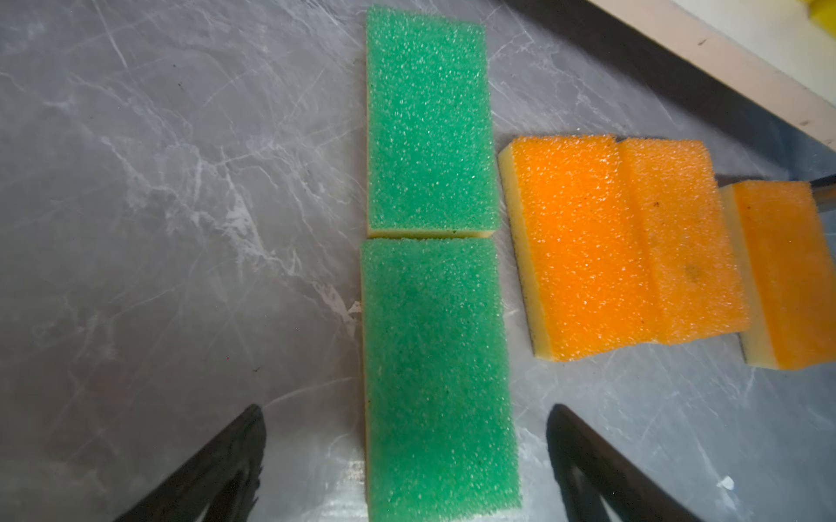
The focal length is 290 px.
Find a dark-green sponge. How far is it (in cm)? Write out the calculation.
Pixel: (439, 426)
Endpoints: (365, 382), (507, 375)
Apparent size = √((507 - 365)² + (382 - 375)²) = 142 px
True size ≈ 6.8 cm
Depth = focal length × true size / apparent size = 290 × 6.8 / 142 = 13.9 cm
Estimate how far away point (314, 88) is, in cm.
16.2
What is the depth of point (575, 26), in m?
0.212
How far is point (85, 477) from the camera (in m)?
0.116
